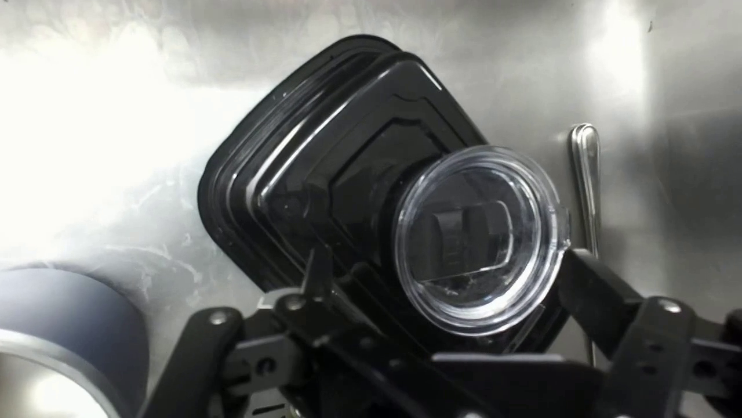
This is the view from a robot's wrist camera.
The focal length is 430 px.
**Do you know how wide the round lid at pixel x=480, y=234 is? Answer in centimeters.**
My estimate is 8.6 cm.

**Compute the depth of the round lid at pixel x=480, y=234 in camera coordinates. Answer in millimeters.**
That's 212 mm.

